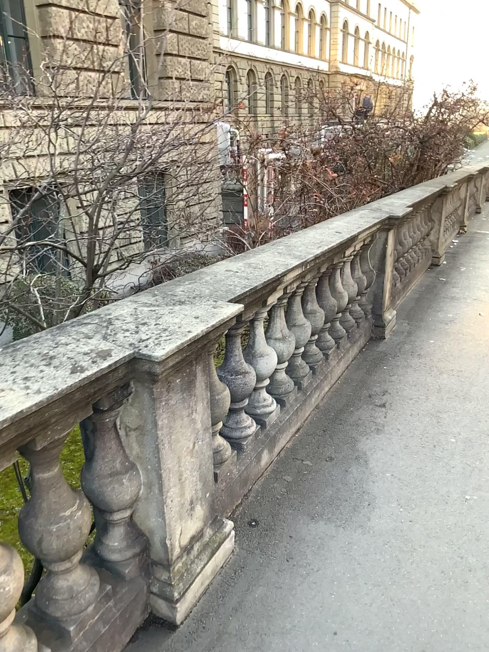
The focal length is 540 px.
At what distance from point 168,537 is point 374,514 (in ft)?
3.37

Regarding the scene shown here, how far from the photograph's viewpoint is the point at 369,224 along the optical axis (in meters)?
3.80

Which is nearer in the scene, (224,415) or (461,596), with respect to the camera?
(461,596)

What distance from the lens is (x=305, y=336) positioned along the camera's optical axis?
3.18 m

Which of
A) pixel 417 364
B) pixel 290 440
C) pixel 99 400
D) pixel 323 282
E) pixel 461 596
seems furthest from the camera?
pixel 417 364

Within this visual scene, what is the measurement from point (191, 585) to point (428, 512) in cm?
114

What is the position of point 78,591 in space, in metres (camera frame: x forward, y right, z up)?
(1.60, -0.49, -0.81)

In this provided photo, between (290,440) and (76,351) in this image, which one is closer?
(76,351)

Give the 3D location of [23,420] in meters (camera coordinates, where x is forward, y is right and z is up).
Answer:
(1.20, -0.49, -0.22)

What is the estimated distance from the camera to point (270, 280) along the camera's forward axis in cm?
232

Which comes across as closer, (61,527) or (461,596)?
(61,527)

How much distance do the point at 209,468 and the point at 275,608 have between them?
1.76 ft

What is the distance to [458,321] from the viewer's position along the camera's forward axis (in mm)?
4844

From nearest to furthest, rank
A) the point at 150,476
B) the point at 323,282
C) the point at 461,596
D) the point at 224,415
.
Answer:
the point at 150,476
the point at 461,596
the point at 224,415
the point at 323,282

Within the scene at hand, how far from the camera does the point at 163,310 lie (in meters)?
1.76

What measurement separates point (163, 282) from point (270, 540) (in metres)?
1.15

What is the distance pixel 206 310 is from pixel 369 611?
121 centimetres

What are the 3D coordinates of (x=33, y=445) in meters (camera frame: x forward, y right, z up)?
(1.34, -0.52, -0.32)

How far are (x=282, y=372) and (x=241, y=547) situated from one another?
3.28ft

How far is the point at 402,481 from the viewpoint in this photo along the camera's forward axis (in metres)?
2.65

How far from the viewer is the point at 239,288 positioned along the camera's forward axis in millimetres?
2072

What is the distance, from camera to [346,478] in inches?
105

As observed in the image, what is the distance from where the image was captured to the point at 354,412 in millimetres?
3322
